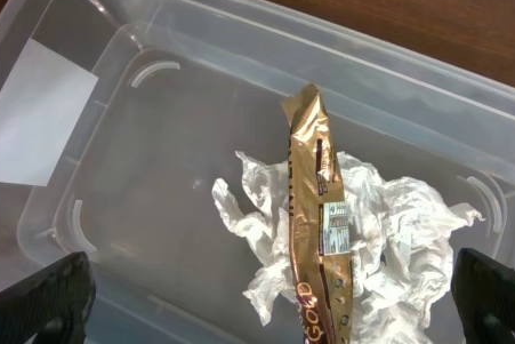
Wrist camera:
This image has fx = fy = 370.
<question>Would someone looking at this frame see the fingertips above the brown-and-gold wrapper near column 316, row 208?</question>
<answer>Nope.</answer>
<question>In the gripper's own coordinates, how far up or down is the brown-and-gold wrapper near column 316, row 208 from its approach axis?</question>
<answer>It's 2.2 in down in the gripper's frame.</answer>
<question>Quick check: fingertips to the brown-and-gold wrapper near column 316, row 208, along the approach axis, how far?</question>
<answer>About 4.0 in along the axis.</answer>
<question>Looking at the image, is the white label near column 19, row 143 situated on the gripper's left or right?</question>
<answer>The white label near column 19, row 143? left.</answer>
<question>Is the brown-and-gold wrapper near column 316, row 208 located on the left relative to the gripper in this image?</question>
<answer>Nope</answer>
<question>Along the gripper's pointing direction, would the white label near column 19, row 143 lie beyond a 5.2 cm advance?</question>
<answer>Yep</answer>
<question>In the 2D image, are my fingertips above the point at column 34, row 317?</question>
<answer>Yep.</answer>
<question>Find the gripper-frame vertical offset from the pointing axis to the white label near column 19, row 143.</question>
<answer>Move 1.0 in down.</answer>
